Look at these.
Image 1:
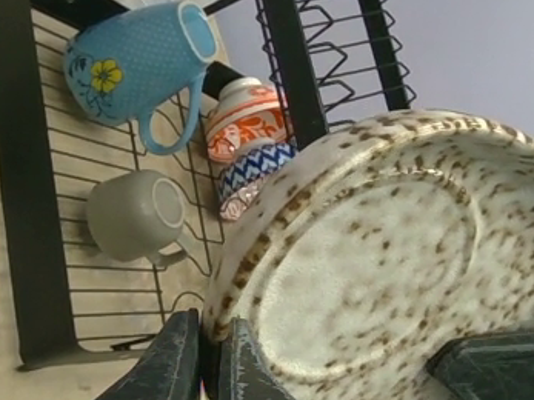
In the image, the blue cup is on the left.
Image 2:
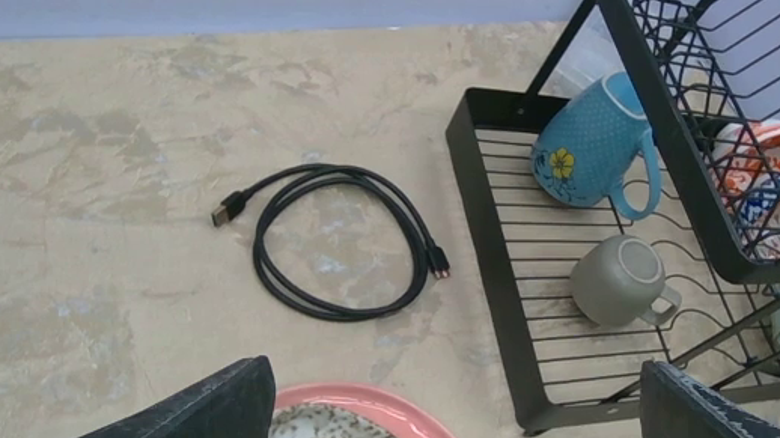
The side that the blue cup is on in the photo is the right.
